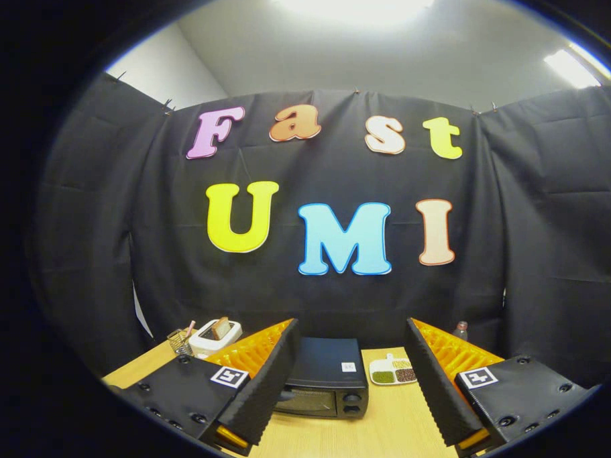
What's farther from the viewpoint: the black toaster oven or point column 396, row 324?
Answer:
point column 396, row 324
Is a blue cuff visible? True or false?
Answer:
false
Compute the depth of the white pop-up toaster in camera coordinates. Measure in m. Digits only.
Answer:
0.487
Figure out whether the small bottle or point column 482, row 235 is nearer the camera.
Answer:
small bottle
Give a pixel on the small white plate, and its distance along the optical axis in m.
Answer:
column 393, row 371, 0.487 metres
